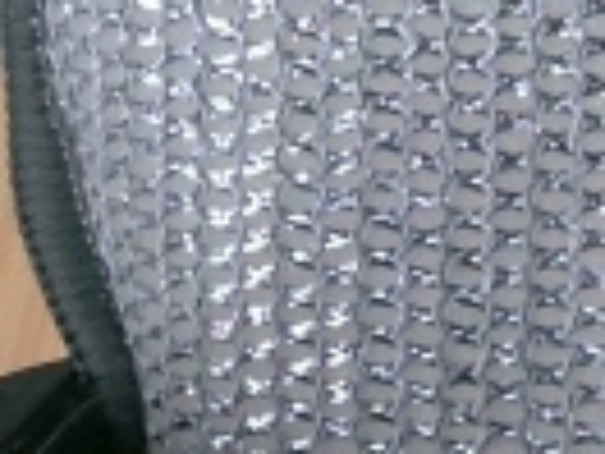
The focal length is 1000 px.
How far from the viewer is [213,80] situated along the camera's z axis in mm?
81

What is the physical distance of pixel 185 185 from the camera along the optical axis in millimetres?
82

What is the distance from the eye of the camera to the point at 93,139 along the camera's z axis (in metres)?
0.084

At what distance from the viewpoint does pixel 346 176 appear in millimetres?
79

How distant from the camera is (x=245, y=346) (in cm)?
8.0

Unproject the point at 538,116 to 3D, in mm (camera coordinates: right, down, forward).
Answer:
(18, -9, 77)

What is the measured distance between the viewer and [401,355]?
78 millimetres

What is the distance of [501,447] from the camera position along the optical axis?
0.077 m

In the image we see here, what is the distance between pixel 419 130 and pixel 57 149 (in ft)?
0.097

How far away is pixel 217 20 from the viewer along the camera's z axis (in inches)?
3.20

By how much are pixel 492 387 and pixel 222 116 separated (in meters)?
0.030

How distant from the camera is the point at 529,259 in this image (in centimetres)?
7.7

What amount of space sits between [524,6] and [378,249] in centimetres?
2.2

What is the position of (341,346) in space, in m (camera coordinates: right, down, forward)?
(0.003, 0.009, 0.078)

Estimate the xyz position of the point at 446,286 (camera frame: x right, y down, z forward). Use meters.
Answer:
(0.011, 0.005, 0.078)

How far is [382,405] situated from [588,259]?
2.0 cm
